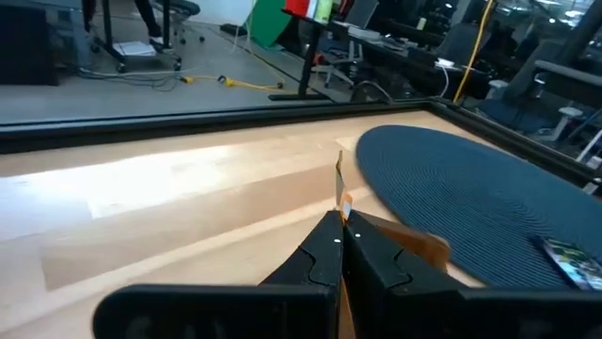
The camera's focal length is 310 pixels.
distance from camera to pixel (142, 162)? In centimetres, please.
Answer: 26.6 cm.
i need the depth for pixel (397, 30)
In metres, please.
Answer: 3.428 m.
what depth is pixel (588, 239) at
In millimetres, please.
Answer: 339 mm.
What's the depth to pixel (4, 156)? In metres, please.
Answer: 0.231 m.
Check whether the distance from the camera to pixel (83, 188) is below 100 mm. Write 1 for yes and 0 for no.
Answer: 0
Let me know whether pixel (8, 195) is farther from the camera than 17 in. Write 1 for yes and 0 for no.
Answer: 0
